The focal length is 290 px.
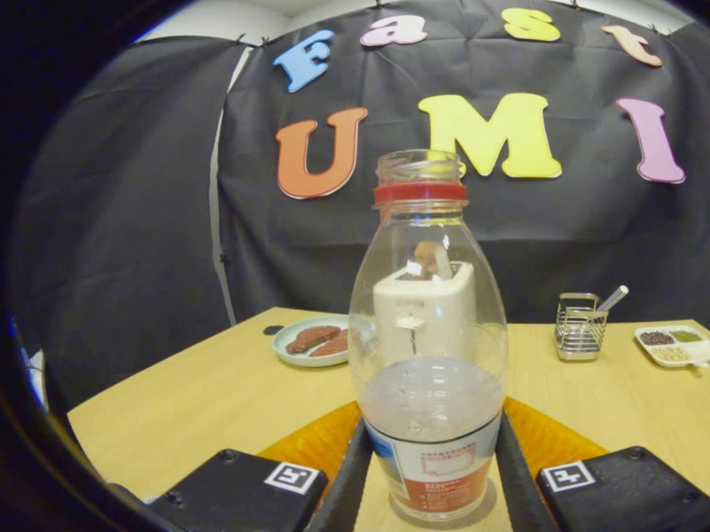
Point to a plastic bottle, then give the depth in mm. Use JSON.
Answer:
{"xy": [423, 314], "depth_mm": 91}

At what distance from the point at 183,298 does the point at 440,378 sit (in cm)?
106.2

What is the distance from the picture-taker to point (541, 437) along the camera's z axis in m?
0.078

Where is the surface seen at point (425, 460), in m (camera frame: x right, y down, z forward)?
(0.023, 0.090, 0.089)

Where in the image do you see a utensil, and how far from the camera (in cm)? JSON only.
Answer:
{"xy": [581, 325], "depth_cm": 33.4}

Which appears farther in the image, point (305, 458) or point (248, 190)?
point (248, 190)

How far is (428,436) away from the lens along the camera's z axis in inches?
3.46

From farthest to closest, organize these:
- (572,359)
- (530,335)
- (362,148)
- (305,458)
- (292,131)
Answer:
1. (292,131)
2. (362,148)
3. (530,335)
4. (572,359)
5. (305,458)

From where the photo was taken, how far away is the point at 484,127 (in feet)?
1.961

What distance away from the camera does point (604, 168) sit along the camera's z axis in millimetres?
452

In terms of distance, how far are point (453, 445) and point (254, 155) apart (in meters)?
1.135

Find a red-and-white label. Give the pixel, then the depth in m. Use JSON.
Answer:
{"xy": [447, 470], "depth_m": 0.088}

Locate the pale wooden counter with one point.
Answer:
[192, 403]

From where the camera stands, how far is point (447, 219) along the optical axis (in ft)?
0.323

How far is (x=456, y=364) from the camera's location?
0.292 ft

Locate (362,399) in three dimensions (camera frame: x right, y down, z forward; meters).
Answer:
(0.000, 0.060, 0.105)

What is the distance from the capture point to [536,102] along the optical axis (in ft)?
1.709

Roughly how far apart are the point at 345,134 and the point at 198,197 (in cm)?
63.0

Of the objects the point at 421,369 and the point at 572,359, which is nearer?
the point at 421,369

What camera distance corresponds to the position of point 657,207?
38.7cm

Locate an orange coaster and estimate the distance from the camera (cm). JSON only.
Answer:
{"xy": [308, 443], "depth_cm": 9.9}

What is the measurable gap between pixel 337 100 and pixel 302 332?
0.805 meters
